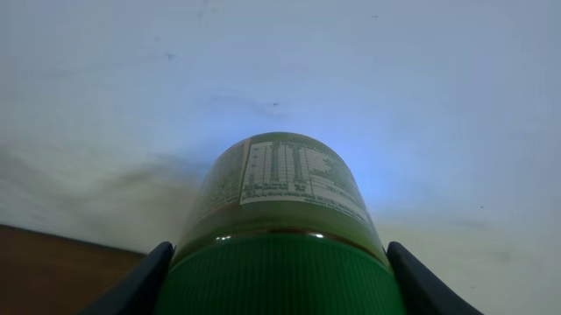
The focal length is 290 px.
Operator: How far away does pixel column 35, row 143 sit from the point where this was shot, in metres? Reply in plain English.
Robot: Pixel column 35, row 143 is at a depth of 0.276m.
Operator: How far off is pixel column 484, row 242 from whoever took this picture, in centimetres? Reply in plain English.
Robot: The depth of pixel column 484, row 242 is 22.6cm.
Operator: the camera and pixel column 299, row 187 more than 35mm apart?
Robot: yes
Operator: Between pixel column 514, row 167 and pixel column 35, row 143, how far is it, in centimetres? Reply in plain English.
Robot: In the real scene, pixel column 35, row 143 and pixel column 514, row 167 are separated by 40.6cm, point to point.
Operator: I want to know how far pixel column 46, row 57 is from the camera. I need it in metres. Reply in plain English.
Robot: Relative to the camera, pixel column 46, row 57 sits at a depth of 0.217m.
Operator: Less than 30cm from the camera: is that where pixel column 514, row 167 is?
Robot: yes
